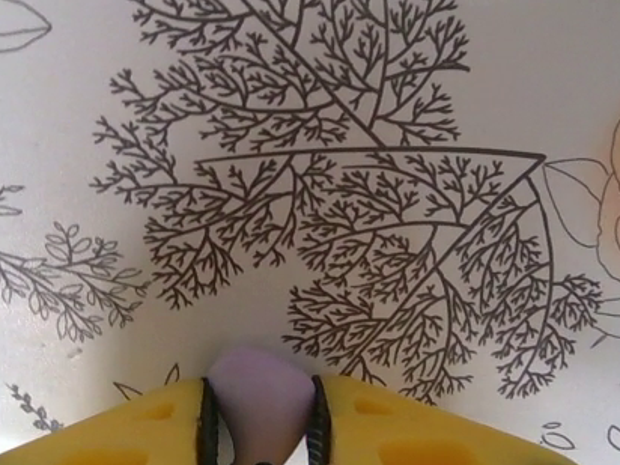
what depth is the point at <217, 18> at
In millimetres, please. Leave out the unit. 75
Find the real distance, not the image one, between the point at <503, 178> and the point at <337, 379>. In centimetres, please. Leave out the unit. 3.8
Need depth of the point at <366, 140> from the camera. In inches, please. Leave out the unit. 3.3
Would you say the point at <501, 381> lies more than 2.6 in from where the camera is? yes
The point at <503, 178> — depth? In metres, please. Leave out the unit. 0.088
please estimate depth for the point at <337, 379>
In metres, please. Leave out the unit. 0.090
